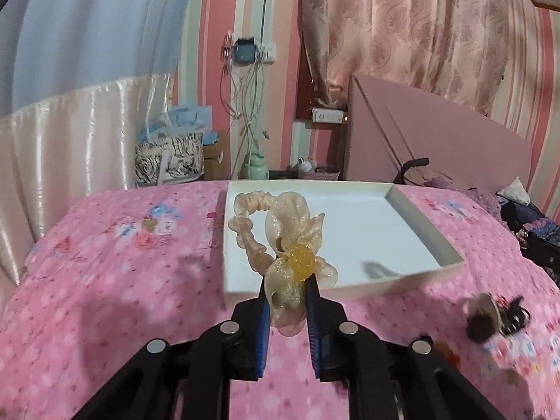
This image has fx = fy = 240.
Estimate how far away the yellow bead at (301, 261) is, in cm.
12.4
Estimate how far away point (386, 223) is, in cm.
40.2
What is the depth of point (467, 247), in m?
0.352
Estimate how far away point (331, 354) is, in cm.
6.6
